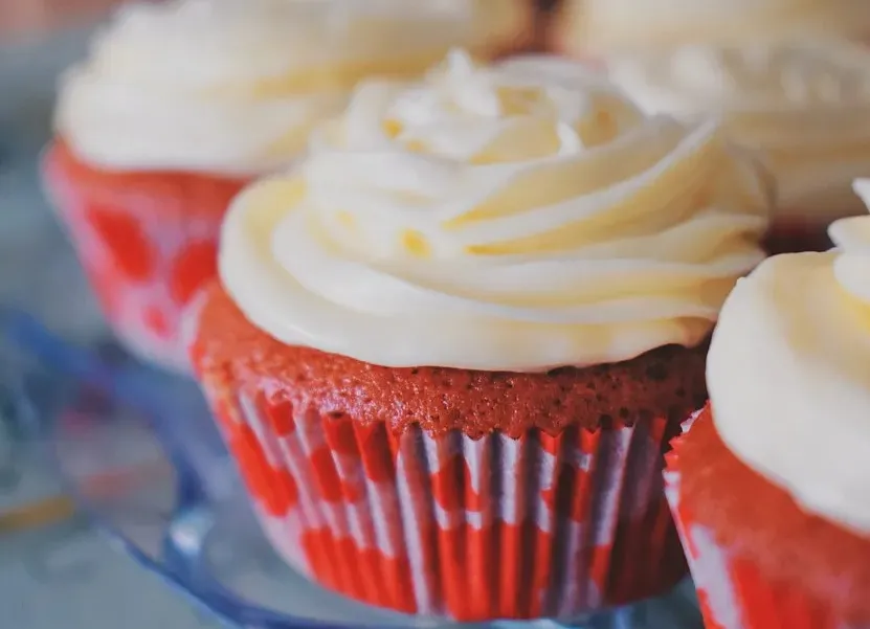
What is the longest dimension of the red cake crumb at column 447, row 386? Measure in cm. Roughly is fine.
6
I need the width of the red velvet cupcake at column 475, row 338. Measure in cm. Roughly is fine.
7
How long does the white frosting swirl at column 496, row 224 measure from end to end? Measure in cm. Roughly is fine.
7
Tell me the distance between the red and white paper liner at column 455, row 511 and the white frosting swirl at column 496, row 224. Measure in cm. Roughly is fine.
4
